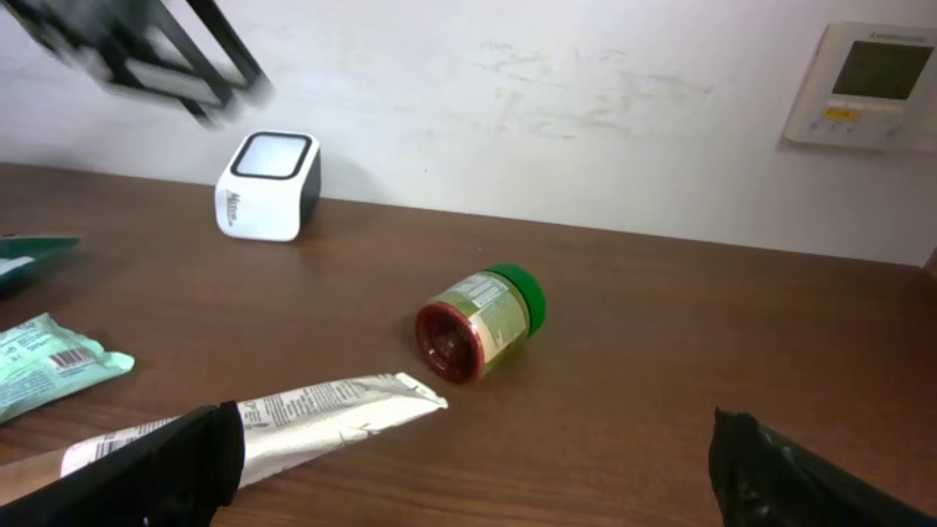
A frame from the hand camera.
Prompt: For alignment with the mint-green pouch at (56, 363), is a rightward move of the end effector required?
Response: No

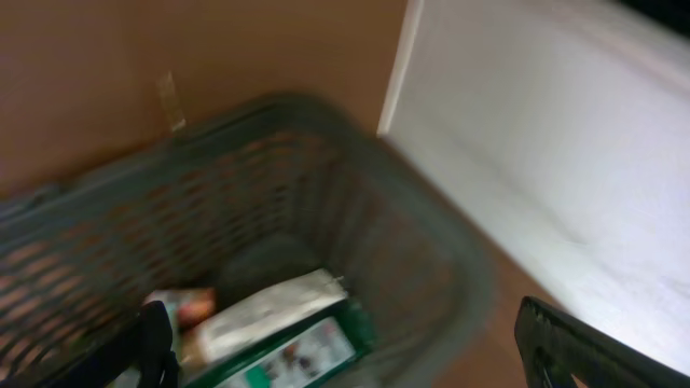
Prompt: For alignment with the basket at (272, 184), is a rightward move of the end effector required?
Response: No

